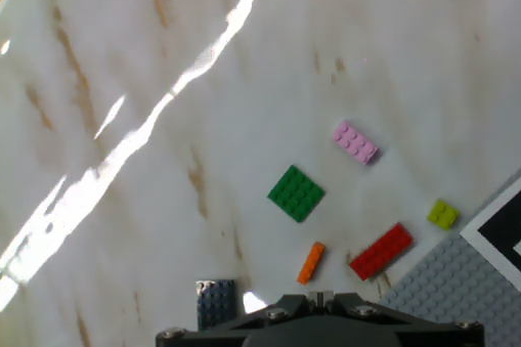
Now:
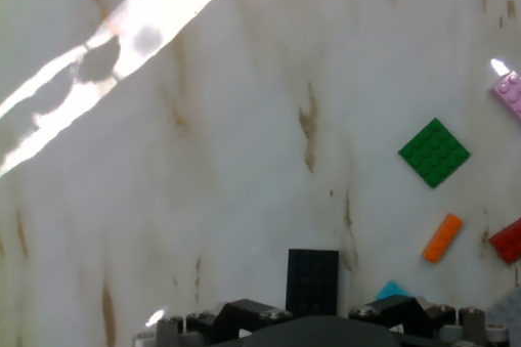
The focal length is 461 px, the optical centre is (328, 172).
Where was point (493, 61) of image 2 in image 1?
[332, 113]
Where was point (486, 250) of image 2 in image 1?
[350, 270]
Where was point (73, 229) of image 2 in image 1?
[51, 276]
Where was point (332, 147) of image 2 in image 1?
[217, 198]
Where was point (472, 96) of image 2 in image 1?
[320, 143]
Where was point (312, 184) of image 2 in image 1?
[208, 228]
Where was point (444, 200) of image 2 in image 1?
[311, 230]
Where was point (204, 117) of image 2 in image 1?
[122, 185]
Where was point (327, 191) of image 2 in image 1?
[219, 233]
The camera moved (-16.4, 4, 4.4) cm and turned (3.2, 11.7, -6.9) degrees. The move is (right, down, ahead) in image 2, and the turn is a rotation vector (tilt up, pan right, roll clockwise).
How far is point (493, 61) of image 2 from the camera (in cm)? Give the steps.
Match in image 1: (332, 113)
Lens distortion: small
With the camera's turn undone = (332, 113) rotated by (-3.2, -11.7, 6.9) degrees = (243, 133)
Shift in x = 243 - 493 = -250 px
Pixels from centre = 243 - 328 = -85 px
Depth = (focal length × move right - pixels from centre × move ahead) / shift = (461 × (-16.4) - (-85) × 4.4) / (-250) = (-7560.4 - (-374)) / (-250) = -7186.4 / (-250) = 28.7 cm
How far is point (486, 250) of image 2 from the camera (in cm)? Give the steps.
Match in image 1: (350, 270)
Lens distortion: small
With the camera's turn undone = (350, 270) rotated by (-3.2, -11.7, 6.9) degrees = (241, 295)
Shift in x = 241 - 486 = -245 px
Pixels from centre = 241 - 328 = -87 px
Depth = (focal length × move right - pixels from centre × move ahead) / shift = (461 × (-16.4) - (-87) × 4.4) / (-245) = (-7560.4 - (-382.8)) / (-245) = -7177.6 / (-245) = 29.3 cm
